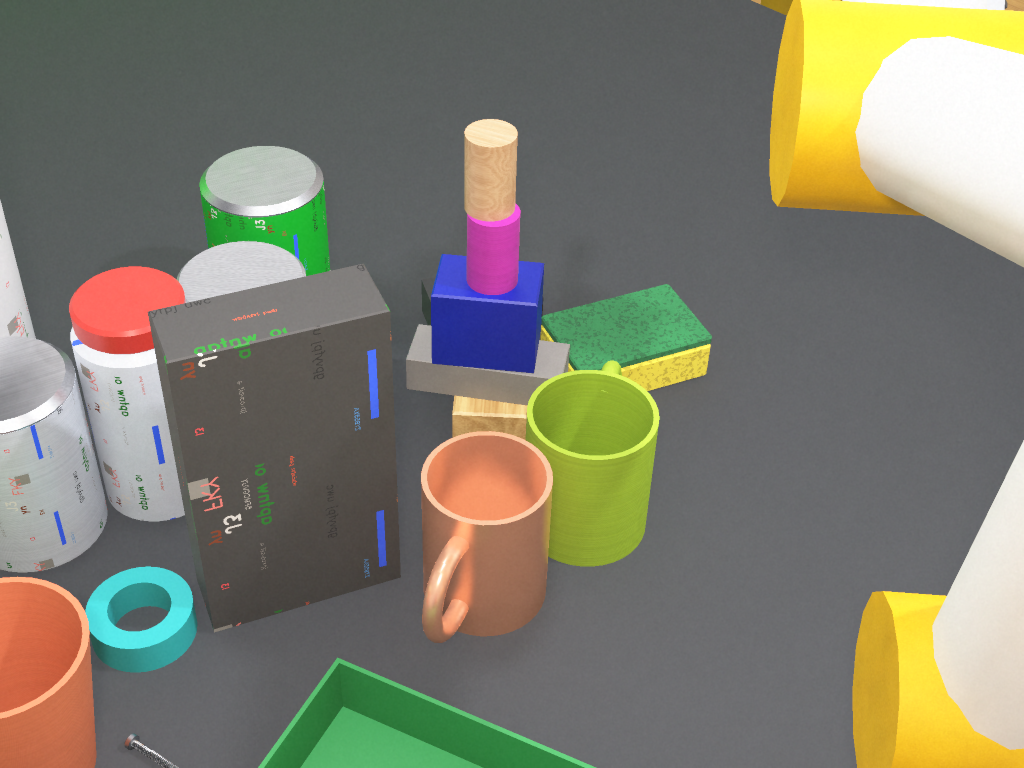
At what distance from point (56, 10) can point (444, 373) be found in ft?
2.061

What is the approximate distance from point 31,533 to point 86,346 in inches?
4.14

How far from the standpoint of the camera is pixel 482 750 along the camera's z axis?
0.666 metres

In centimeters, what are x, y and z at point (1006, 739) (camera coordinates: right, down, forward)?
(17.2, 12.3, 49.3)

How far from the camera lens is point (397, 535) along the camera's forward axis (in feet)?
2.435

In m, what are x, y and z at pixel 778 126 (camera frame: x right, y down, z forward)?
(0.105, -0.101, 0.557)

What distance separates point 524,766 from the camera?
65.8cm

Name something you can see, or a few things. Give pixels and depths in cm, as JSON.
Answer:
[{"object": "mug", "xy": [484, 550], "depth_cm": 69.4}]

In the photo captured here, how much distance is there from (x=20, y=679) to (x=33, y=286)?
0.352 metres

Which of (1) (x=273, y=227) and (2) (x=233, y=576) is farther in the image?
(1) (x=273, y=227)

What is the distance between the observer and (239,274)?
80.0 centimetres

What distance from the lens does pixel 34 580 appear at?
2.105 ft

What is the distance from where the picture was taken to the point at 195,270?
2.630 ft

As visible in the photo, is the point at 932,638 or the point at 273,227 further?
the point at 273,227

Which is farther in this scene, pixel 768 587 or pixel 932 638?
pixel 768 587

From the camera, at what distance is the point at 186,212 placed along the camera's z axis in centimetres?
101.5

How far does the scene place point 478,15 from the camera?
49.21 inches

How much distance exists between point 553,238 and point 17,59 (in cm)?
49.6
